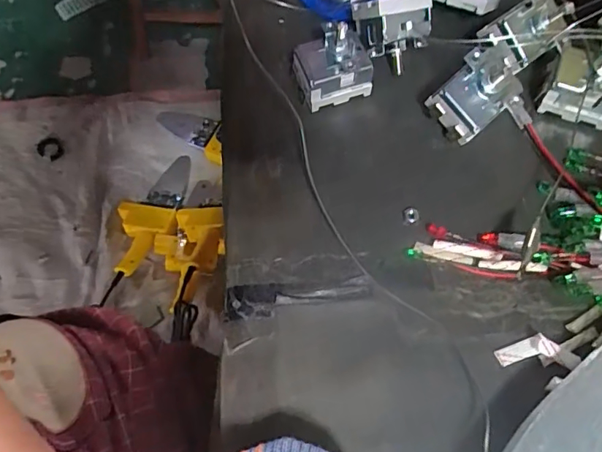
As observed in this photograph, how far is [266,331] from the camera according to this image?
0.23 metres

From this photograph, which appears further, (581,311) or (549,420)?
(581,311)

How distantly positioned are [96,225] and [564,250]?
40.93 inches

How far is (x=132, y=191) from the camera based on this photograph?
3.775 ft

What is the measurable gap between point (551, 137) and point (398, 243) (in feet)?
0.35

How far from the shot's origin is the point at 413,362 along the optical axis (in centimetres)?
21.7

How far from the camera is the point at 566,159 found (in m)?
0.26

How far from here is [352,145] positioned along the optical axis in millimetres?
275

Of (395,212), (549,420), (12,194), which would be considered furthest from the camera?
(12,194)

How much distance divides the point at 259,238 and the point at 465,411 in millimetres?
120

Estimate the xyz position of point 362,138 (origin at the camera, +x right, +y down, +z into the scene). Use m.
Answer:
(0.034, -0.048, 0.276)

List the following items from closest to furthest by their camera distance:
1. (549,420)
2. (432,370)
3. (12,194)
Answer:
(549,420) → (432,370) → (12,194)

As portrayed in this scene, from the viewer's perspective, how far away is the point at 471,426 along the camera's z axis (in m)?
0.21

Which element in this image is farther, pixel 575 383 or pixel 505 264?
pixel 505 264

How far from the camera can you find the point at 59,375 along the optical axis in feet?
1.04

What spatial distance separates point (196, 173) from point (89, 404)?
893 mm

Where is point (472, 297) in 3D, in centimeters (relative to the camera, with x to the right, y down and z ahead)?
(7.9, 3.3, 23.1)

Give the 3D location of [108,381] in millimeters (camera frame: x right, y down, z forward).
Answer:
(-127, 102, 328)

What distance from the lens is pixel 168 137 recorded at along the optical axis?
1194mm

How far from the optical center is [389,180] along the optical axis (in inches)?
10.32

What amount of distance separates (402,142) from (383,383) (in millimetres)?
130

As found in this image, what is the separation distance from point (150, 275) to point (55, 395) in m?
0.76

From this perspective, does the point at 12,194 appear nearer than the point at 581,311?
No
